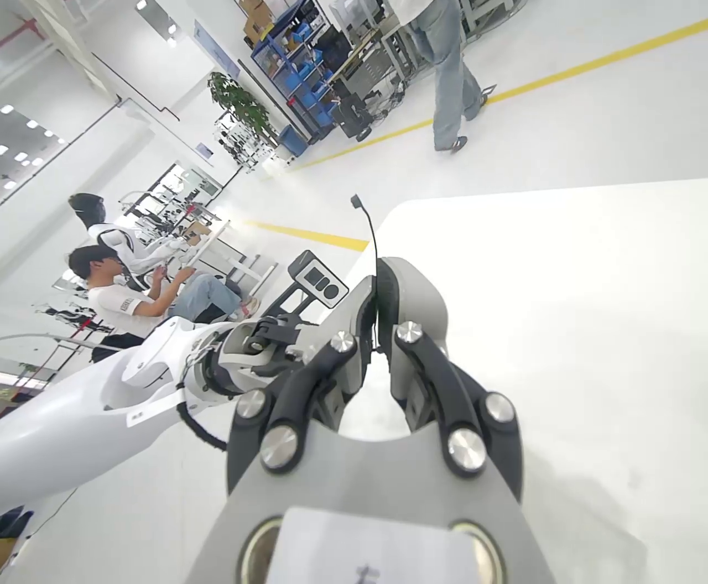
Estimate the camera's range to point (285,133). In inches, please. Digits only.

193.5

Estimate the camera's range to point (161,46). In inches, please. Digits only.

178.6

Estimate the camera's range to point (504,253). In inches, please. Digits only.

13.9

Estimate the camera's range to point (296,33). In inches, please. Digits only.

152.4

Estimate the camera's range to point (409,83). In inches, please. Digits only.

139.2

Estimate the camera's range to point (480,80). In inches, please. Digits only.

88.6

